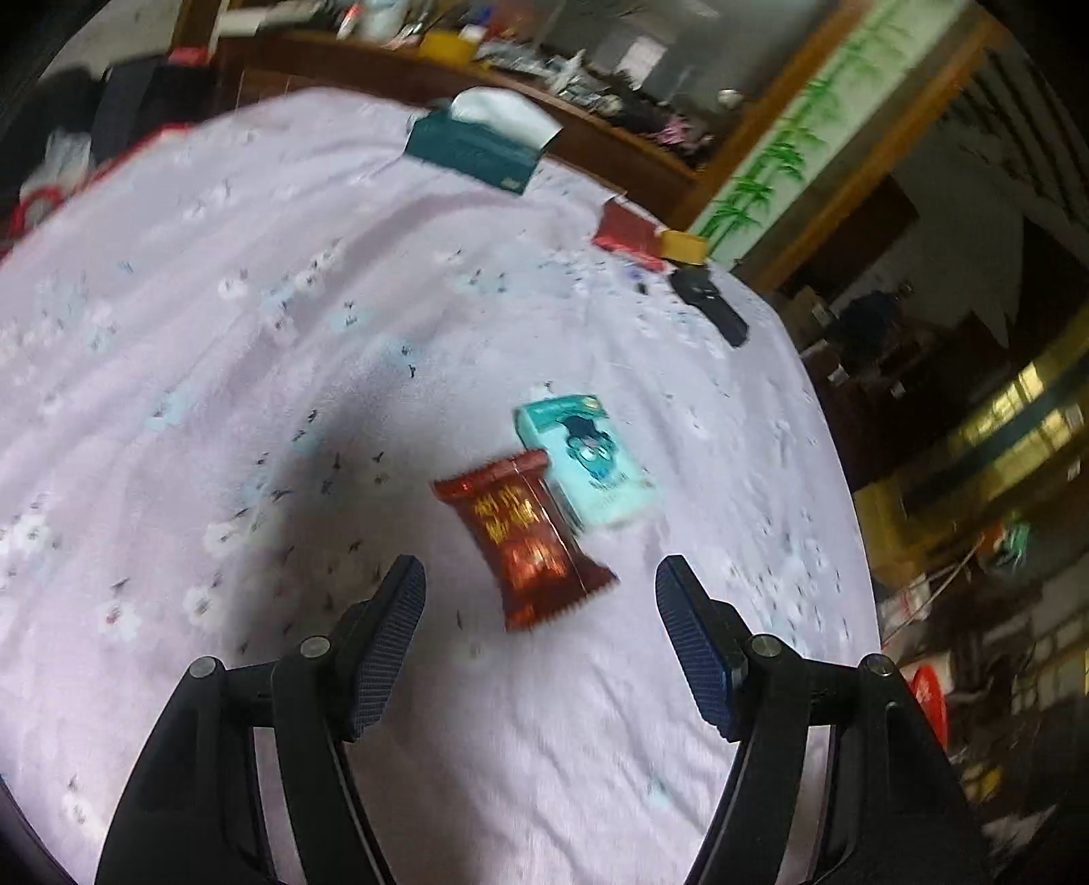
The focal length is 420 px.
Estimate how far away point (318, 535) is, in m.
0.151
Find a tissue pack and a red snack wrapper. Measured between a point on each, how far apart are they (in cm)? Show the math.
Tissue pack: pixel (599, 487), depth ≈ 20.6 cm
Red snack wrapper: pixel (504, 502), depth ≈ 17.4 cm
Gap in the image plane ≈ 4.4 cm
Depth gap = 20.6 - 17.4 = 3.2 cm
Straight-line distance = √(gap in the image plane² + depth gap²) = √(4.4² + 3.2²) = 5.4 cm
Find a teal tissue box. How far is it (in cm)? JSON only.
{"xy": [470, 148], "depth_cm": 35.1}
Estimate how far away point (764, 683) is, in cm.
6.2
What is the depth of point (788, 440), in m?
0.382
